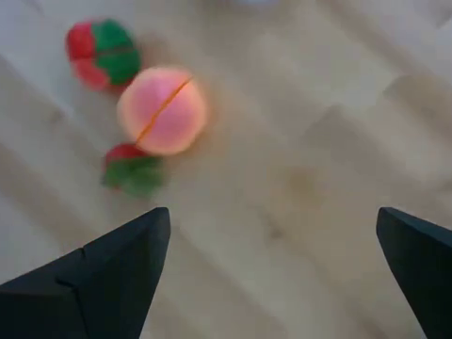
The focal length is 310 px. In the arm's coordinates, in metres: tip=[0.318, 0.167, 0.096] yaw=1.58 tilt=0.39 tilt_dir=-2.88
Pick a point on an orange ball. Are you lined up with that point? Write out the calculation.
Orange ball: pixel (162, 107)
Spot straight below the gripper: (284, 197)
Offset right in the image ~ -0.067 m
Offset up in the image ~ 0.053 m
Image right, in the arm's axes = (cos(yaw), sin(yaw)) = (cos(1.58), sin(1.58)) = (-0.009, 1.000)
Image up, in the arm's axes = (-sin(yaw), cos(yaw)) = (-1.000, -0.009)
Move = offset right * image right + offset up * image up = -0.067 * (-0.009, 1.000) + 0.053 * (-1.000, -0.009) = (-0.052, -0.067) m
Goal = tip + move = (0.318, 0.167) + (-0.052, -0.067) = (0.266, 0.100) m
Length of the move = sqrt((-0.052)**2 + (-0.067)**2) = 0.085 m
Lined up (within 0.02 m)? 0.085 >= 0.02, so no
